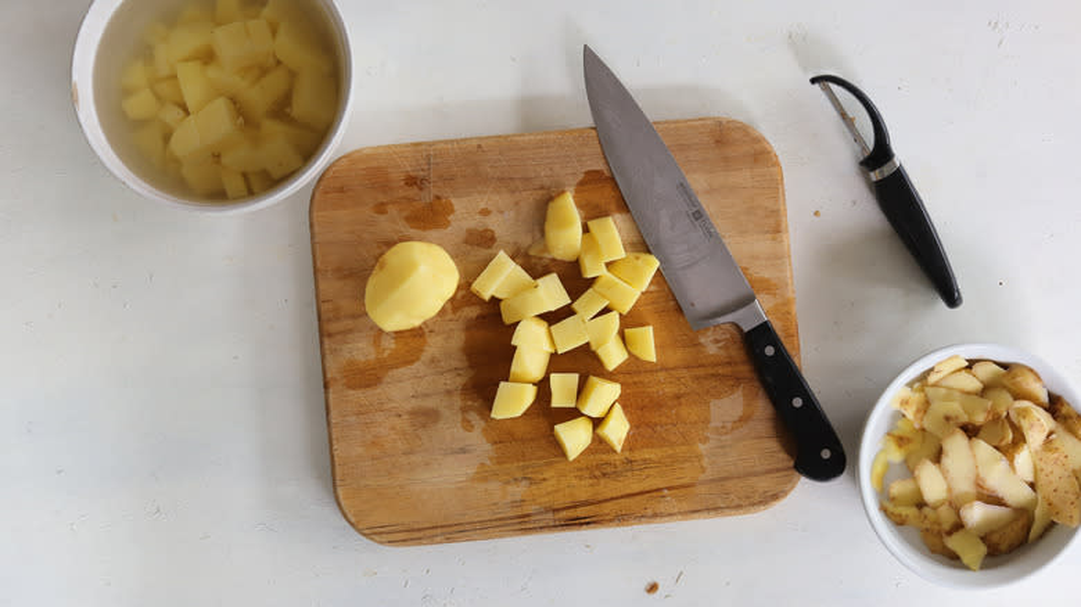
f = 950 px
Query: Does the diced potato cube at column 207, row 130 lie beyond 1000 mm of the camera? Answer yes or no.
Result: no
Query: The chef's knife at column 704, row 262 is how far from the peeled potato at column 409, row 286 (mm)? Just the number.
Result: 199
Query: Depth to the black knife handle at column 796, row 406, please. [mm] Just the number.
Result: 639
